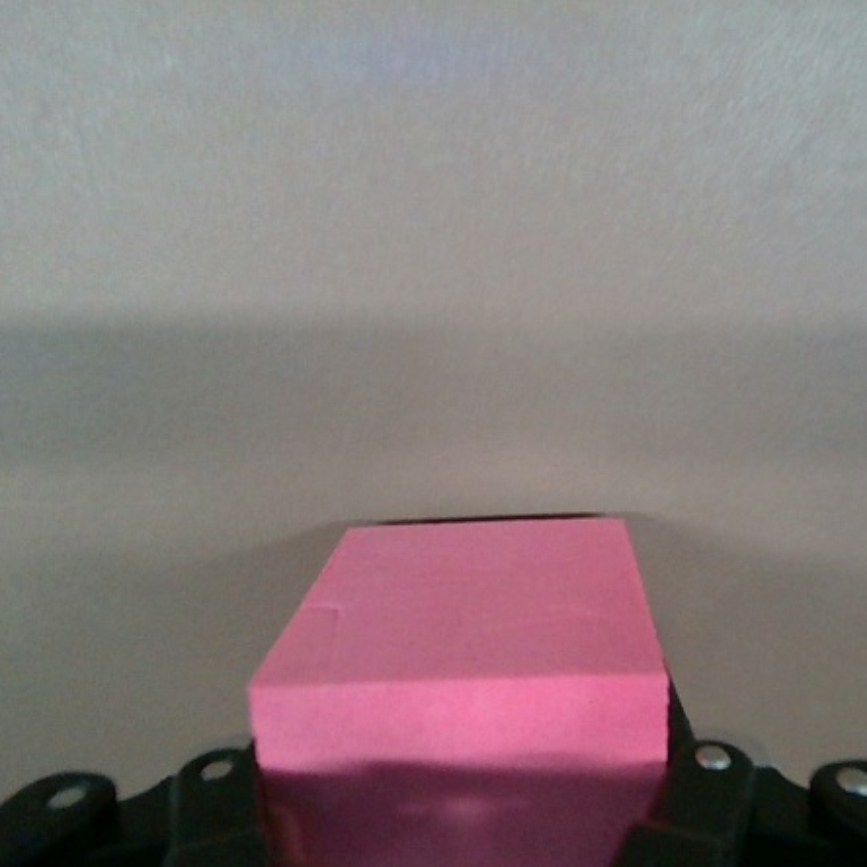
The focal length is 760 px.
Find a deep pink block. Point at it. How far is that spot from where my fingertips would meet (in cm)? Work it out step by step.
Where the fingertips would meet: at (488, 680), depth ≈ 16.4 cm
Deep pink block: at (461, 690), depth ≈ 10.6 cm
Ahead = object depth − fingertip depth = 10.6 − 16.4 = -5.8 cm
Right of the fingertips ≈ 0.0 cm
Down from the fingertips ≈ -2.0 cm
Straight-line distance = √(ahead² + right² + down²) = √((-5.8)² + 0.0² + (-2.0)²) = 6.1 cm
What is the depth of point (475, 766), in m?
0.109
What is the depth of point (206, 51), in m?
0.147
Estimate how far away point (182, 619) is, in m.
0.176
